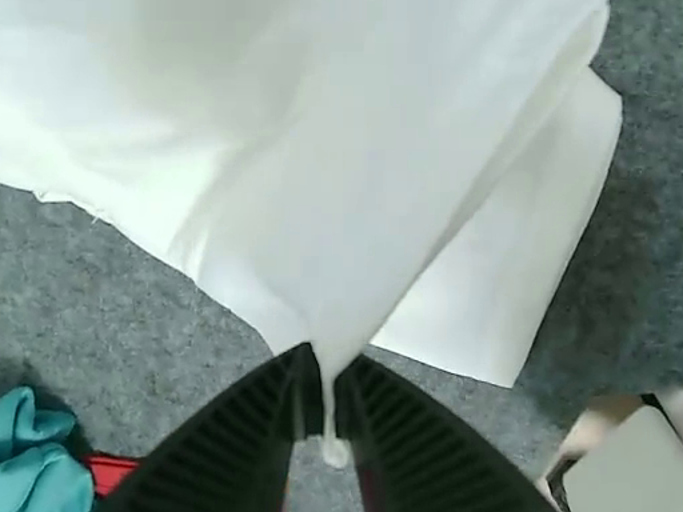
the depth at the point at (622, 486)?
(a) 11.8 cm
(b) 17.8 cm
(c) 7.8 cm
(b) 17.8 cm
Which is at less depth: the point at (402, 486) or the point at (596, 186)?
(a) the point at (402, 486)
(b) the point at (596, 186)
(a) the point at (402, 486)
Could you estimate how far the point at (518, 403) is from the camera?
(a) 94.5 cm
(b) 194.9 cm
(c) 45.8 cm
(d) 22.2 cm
(d) 22.2 cm
